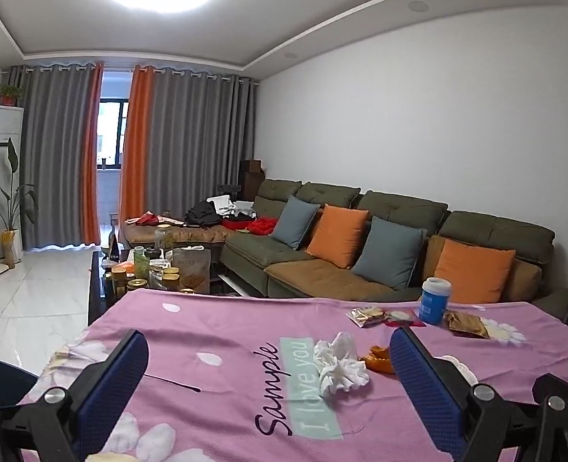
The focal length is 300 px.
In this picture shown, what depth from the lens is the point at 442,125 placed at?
5.966 feet

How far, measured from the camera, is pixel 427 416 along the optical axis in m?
0.074

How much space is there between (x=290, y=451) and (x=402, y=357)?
7.47 inches

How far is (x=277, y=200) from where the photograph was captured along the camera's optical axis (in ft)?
10.403

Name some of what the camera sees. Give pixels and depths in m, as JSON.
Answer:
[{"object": "crumpled white tissue", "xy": [339, 367], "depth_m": 0.326}, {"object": "cluttered coffee table", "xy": [158, 272], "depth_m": 1.153}]

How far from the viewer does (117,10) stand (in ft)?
6.128

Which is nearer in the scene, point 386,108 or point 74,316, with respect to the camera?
point 74,316

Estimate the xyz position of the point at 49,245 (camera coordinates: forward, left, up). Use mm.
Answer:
(2914, 2917, -139)

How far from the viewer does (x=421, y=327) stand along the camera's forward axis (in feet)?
1.585

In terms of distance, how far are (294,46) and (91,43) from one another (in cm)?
230.7

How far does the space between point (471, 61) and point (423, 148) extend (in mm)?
778

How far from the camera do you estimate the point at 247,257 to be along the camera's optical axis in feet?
7.369

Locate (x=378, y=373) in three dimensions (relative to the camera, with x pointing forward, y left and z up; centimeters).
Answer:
(34.6, -12.5, -18.3)

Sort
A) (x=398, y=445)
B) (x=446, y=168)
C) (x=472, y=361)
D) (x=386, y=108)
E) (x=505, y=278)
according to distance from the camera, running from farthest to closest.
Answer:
(x=386, y=108)
(x=446, y=168)
(x=505, y=278)
(x=472, y=361)
(x=398, y=445)

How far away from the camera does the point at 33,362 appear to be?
3.383 feet

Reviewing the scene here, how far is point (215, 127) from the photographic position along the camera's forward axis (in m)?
3.915

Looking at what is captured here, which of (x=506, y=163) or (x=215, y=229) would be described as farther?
(x=215, y=229)

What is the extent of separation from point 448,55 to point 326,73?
147.1 cm
